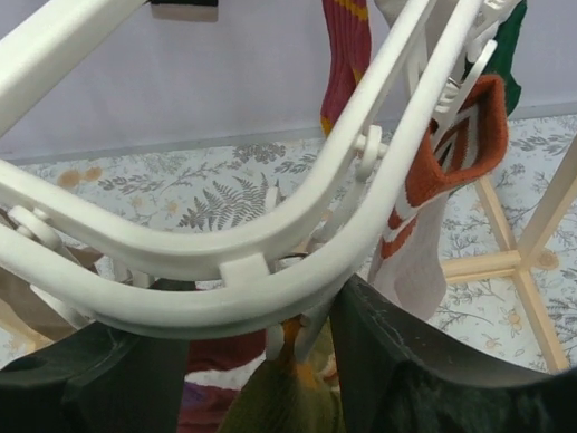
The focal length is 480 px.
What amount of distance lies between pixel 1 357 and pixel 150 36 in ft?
1.499

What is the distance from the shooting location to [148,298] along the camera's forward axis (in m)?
0.087

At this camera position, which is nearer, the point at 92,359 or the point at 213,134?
the point at 92,359

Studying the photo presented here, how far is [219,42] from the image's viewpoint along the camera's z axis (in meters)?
0.628

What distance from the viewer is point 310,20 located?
1.985 ft

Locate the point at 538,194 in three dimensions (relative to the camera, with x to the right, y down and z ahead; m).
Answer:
(0.322, -0.028, 0.639)

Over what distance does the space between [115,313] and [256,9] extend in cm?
57.1

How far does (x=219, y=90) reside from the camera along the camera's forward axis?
2.276ft

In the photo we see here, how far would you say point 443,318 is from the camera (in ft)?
1.848

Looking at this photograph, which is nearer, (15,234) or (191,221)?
(15,234)

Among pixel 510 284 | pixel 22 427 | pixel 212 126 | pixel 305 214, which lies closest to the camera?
pixel 22 427

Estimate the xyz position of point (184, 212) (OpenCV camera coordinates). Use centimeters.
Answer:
(-15.0, -0.6, 68.8)

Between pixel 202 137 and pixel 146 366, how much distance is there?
2.314 feet

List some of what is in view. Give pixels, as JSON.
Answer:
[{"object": "white sock", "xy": [433, 184]}, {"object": "clip", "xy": [273, 342]}, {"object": "red striped sock", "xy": [344, 22]}, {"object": "hanger", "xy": [122, 241]}]

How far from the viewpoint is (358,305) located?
10.9 cm

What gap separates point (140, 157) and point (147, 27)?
0.722 ft

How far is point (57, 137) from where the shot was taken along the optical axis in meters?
0.766

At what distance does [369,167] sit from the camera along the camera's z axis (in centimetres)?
11.2
